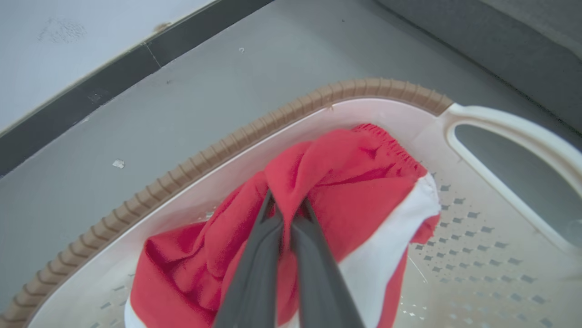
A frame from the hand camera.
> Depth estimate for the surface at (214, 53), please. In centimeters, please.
37.8
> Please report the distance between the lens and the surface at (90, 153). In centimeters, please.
30.5
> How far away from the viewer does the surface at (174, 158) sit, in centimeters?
29.8
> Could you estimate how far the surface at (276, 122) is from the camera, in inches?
5.5
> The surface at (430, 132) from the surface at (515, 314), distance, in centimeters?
12.2
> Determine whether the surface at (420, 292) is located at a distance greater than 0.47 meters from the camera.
no
